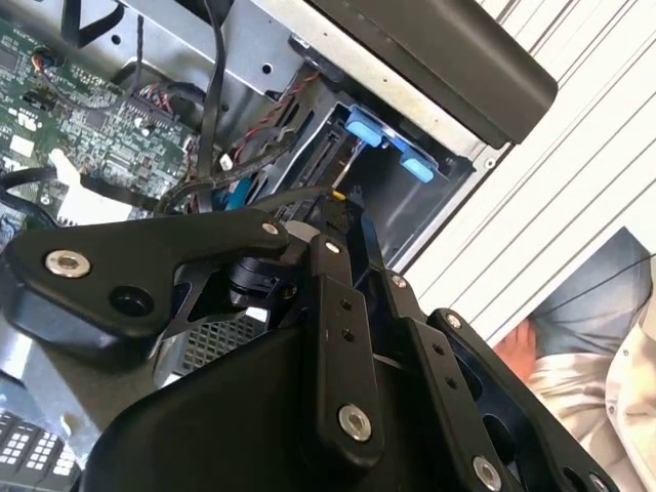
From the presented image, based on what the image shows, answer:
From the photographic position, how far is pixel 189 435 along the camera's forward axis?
5.7cm

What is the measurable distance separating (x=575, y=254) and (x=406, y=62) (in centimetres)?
38.2

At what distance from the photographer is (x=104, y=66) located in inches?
11.03

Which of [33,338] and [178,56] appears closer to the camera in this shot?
[33,338]

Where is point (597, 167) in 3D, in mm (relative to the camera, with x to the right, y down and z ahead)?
(259, -75, 385)

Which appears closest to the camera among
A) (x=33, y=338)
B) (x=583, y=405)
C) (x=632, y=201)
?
(x=33, y=338)

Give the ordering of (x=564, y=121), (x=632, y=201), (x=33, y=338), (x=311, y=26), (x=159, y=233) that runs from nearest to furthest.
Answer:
(x=33, y=338) < (x=159, y=233) < (x=311, y=26) < (x=564, y=121) < (x=632, y=201)

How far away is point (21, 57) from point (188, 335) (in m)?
0.212

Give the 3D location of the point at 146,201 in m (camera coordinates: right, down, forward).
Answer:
(-0.091, -0.022, 0.203)

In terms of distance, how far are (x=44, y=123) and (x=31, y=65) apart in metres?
0.038

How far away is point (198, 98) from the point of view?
0.281 m

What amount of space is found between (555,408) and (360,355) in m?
0.750

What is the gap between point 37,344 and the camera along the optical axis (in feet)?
0.205

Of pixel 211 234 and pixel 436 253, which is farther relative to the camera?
pixel 436 253

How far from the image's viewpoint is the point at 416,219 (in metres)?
0.211

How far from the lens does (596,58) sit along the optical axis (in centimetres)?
33.1

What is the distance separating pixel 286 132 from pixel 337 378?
0.521 ft

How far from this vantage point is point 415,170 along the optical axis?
0.609 ft

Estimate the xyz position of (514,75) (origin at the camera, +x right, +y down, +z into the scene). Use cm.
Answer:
(7.5, -6.8, 16.0)

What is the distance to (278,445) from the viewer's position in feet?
0.207

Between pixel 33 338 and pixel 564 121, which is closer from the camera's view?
pixel 33 338

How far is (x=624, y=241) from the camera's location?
2.074ft

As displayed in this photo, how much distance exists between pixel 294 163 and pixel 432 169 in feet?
0.209
